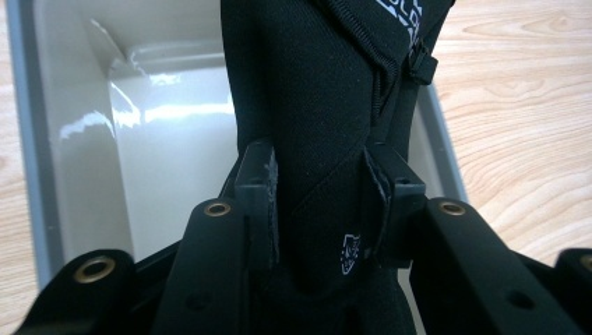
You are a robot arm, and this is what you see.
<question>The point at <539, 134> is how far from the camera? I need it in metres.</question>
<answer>0.303 metres</answer>
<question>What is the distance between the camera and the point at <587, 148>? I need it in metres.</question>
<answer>0.315 metres</answer>
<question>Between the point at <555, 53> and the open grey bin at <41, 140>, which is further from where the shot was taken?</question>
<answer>The point at <555, 53></answer>
